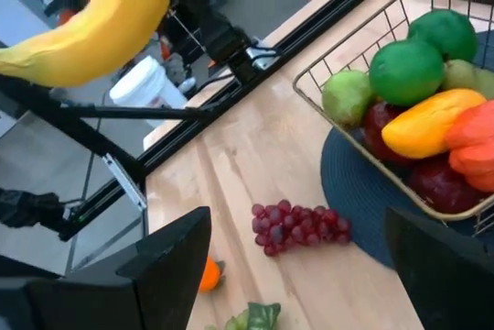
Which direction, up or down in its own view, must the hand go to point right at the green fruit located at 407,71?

It's up.

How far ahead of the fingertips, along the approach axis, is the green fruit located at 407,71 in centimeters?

Something like 20.7 cm.

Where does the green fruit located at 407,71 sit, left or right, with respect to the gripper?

Right, that's it.

